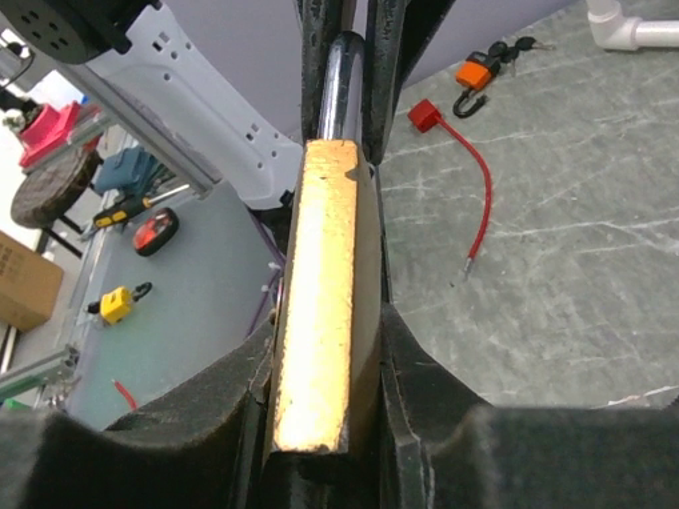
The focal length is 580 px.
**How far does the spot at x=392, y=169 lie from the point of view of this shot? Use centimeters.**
Approximately 71.8 cm.

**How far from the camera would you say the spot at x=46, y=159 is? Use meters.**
Approximately 1.385 m.

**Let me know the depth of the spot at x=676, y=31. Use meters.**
Approximately 0.563 m.

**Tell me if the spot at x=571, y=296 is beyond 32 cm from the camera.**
Yes.

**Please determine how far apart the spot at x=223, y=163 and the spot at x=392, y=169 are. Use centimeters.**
Approximately 26.5 cm.

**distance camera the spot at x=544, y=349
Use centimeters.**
Approximately 48.0 cm.

